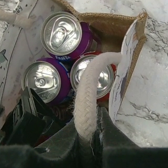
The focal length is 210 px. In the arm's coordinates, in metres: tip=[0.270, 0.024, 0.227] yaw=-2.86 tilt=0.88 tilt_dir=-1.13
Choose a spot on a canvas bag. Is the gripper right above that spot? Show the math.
Canvas bag: at (106, 20)
Spot straight below the gripper: (110, 98)
Error right in the image ≈ -0.002 m
Error up in the image ≈ 0.087 m
Image right, in the arm's axes = (cos(yaw), sin(yaw)) = (cos(-2.86), sin(-2.86)) = (-0.961, -0.278)
Image up, in the arm's axes = (-sin(yaw), cos(yaw)) = (0.278, -0.961)
Move = error right · image right + error up · image up = -0.002 · (-0.961, -0.278) + 0.087 · (0.278, -0.961) = (0.026, -0.083) m
New position = tip + move = (0.270, 0.024) + (0.026, -0.083) = (0.296, -0.059) m
Length of the move = √(0.026² + (-0.083)²) = 0.087 m
Lined up (within 0.02 m)? 0.087 ≥ 0.02, so no
